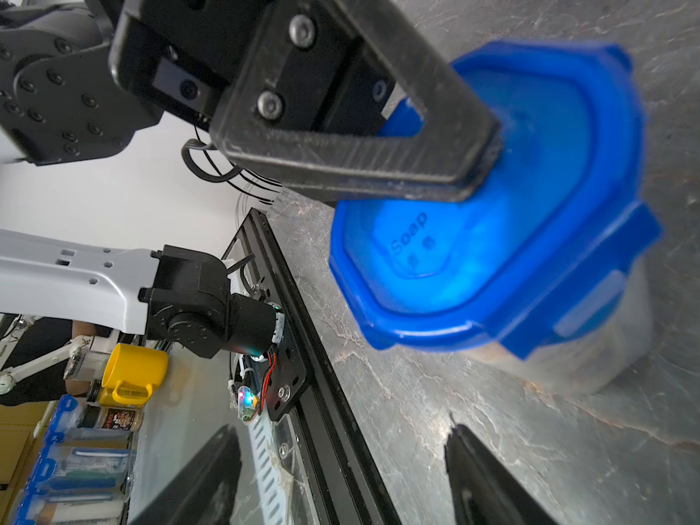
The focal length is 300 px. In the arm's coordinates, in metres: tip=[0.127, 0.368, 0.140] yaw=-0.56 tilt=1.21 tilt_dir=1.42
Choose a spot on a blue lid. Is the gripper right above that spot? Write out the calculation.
Blue lid: pixel (475, 271)
Going straight down, the gripper lands at: (511, 455)
Offset right in the image ≈ 0.056 m, after correcting for the viewing angle (in raw pixels, the point is left of the landing spot)
Offset up in the image ≈ 0.028 m
Image right, in the arm's axes = (cos(yaw), sin(yaw)) = (cos(-0.56), sin(-0.56)) = (0.847, -0.531)
Image up, in the arm's axes = (-sin(yaw), cos(yaw)) = (0.531, 0.847)
Move = offset right · image right + offset up · image up = 0.056 · (0.847, -0.531) + 0.028 · (0.531, 0.847) = (0.062, -0.006) m
New position = tip + move = (0.127, 0.368) + (0.062, -0.006) = (0.189, 0.362) m
Distance to move = √(0.062² + (-0.006)²) = 0.062 m
Lined up (within 0.02 m)? 0.062 ≥ 0.02, so no
